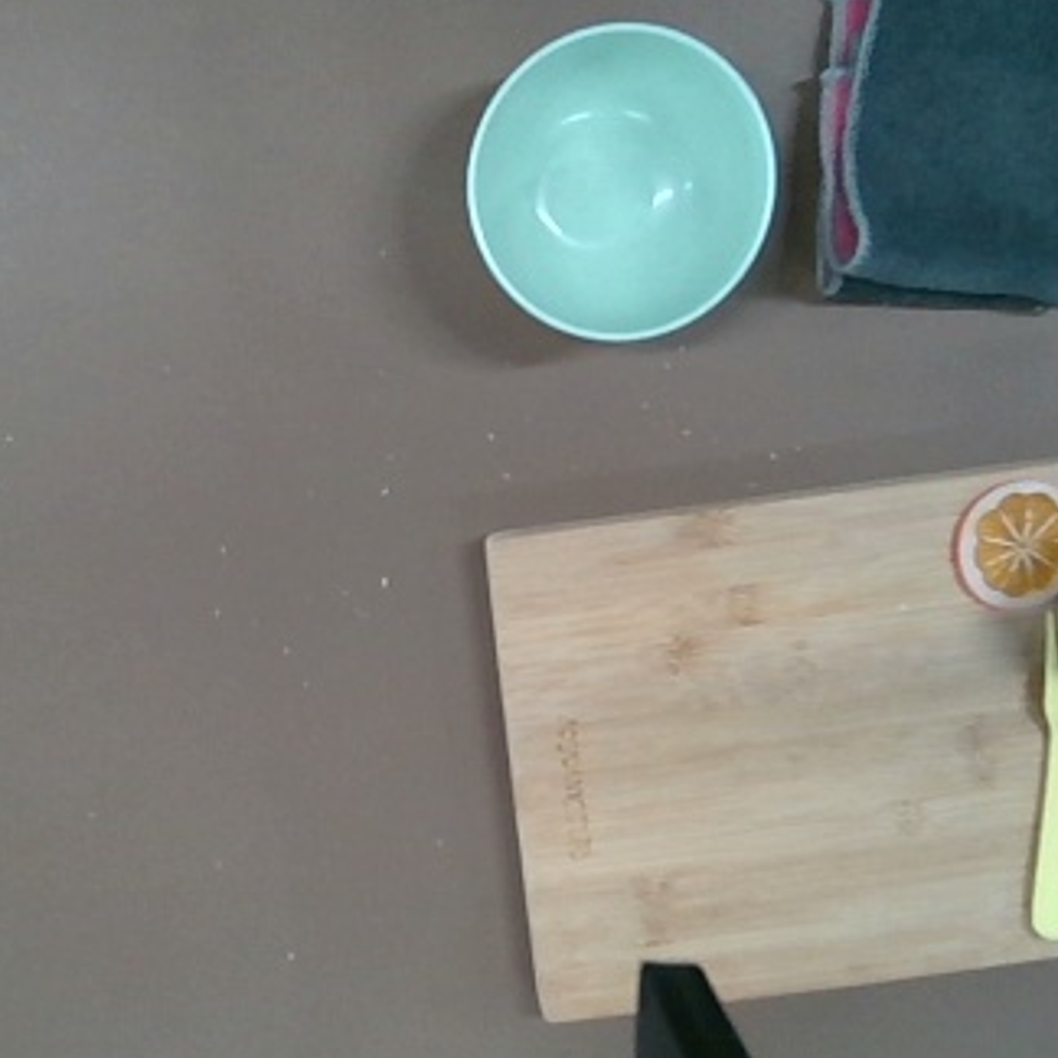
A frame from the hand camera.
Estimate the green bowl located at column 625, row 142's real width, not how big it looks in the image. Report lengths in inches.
Just about 5 inches.
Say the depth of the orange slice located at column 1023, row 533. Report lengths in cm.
Somewhere near 55 centimeters.
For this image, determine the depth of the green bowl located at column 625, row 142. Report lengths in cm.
Close to 52 centimeters.
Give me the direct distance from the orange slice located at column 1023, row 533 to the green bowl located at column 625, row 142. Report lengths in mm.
Roughly 244 millimeters in a straight line.
